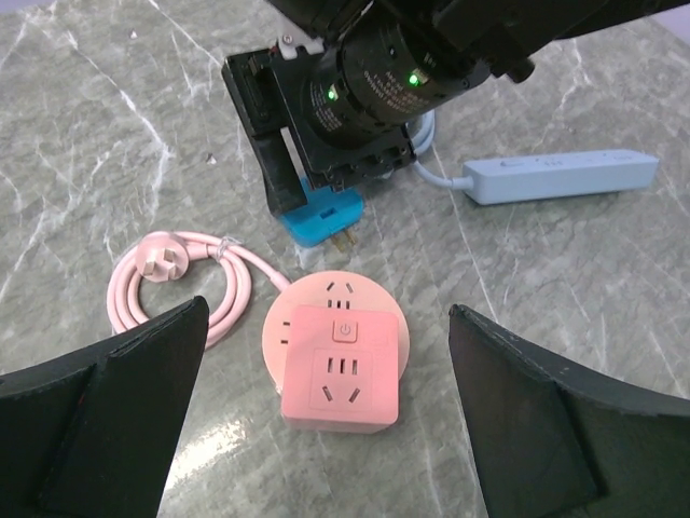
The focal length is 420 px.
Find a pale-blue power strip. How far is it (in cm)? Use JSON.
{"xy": [521, 178], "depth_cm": 35.5}
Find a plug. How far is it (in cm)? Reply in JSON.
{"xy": [162, 258], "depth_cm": 30.2}
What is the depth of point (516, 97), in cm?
45.7
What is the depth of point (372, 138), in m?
0.25
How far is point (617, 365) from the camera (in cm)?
32.5
